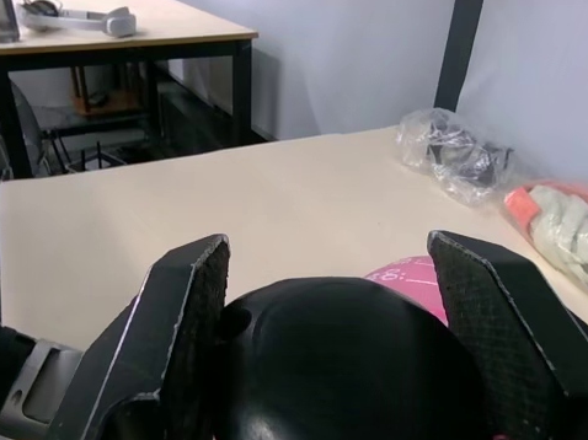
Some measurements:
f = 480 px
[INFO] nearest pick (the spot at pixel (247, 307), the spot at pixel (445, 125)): the spot at pixel (247, 307)
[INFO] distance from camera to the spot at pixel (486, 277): 7.3 cm
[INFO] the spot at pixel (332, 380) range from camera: 6.7 cm
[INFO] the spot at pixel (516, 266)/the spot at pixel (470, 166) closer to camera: the spot at pixel (516, 266)
